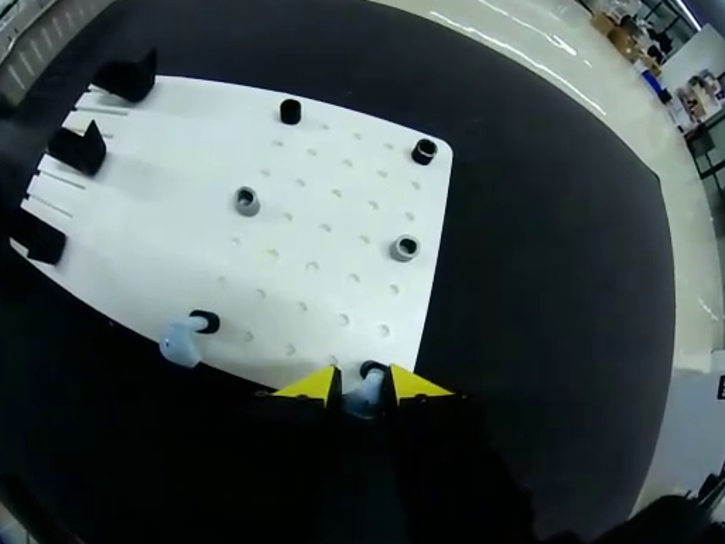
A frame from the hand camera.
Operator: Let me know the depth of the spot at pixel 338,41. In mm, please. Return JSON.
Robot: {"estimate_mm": 185}
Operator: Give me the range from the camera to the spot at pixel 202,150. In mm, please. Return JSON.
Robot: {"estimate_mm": 141}
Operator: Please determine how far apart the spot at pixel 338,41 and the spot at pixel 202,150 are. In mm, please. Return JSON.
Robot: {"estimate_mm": 141}
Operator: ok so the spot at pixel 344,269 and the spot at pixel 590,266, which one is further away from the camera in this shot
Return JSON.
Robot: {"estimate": "spot at pixel 590,266"}
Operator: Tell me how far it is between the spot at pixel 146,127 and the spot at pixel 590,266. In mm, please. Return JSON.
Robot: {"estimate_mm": 332}
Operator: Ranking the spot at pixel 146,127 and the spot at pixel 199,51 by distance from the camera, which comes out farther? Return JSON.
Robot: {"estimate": "spot at pixel 199,51"}
